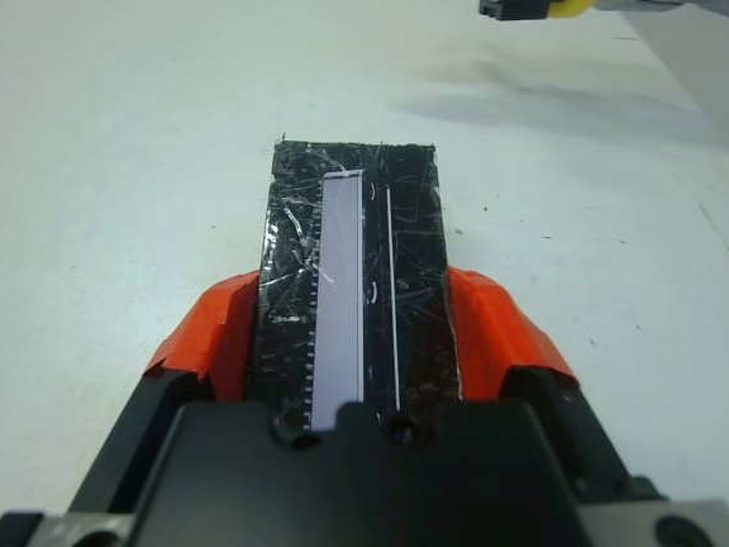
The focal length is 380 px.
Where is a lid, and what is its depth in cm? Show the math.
Position in the image: (351, 272)
Edges: (258, 286), (448, 286)
Apparent size = 448 - 258 = 190 px
True size ~ 5.9 cm
Distance = focal length * true size / apparent size = 380 * 5.9 / 190 = 11.8 cm
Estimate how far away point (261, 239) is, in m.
0.17
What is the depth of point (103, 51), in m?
0.30
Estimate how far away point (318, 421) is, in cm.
10.0
